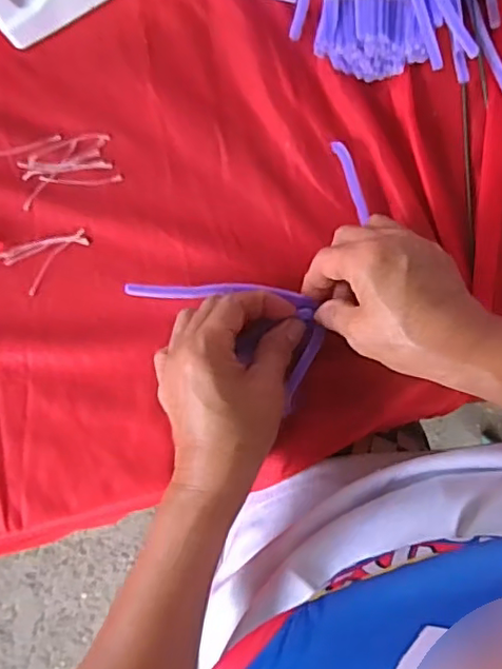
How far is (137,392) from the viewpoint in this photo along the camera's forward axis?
423 mm

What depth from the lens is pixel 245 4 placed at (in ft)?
1.43

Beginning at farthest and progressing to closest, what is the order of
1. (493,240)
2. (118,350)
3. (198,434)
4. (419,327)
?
(118,350)
(493,240)
(198,434)
(419,327)

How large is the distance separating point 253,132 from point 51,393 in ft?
0.73

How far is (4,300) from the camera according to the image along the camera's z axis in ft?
1.49

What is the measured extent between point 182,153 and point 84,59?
93 millimetres

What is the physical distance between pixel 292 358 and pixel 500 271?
14.6 centimetres

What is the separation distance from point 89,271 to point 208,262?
0.08 metres

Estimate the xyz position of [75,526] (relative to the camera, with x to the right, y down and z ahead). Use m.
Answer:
(-0.112, 0.127, 0.434)

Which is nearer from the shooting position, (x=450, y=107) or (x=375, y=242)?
(x=375, y=242)

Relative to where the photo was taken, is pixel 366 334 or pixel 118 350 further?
pixel 118 350

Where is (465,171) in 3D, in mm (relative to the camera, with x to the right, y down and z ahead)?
(146, -111, 398)

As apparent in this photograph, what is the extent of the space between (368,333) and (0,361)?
260 millimetres

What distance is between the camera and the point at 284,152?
1.398 ft

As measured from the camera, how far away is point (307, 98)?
0.42m

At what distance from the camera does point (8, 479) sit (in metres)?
0.44

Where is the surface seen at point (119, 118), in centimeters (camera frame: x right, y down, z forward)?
(-8.7, -15.0, 45.1)

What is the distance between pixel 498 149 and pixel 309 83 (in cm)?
13.7

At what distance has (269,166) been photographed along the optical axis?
42.8cm

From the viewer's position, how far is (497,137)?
15.47 inches

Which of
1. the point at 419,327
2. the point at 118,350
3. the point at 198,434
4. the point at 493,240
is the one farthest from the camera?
the point at 118,350

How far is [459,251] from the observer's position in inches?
15.23
